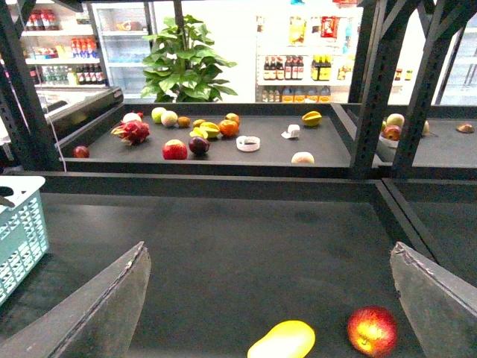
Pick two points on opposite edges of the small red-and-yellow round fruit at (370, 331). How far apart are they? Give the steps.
Real size ≈ 7.7 cm
Endpoints: (347, 331), (396, 331)
Size in pixels = 396 − 347 = 49 px
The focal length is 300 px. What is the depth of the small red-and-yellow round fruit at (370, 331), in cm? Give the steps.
Distance = focal length × real size ÷ size in pixels = 300 × 7.7 ÷ 49 = 47.1 cm
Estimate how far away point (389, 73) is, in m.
0.737
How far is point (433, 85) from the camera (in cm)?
75.8
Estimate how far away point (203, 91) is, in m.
2.282
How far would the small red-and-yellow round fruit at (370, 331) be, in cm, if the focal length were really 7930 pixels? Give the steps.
Distance = focal length × real size ÷ size in pixels = 7930 × 7.7 ÷ 49 = 1246.1 cm
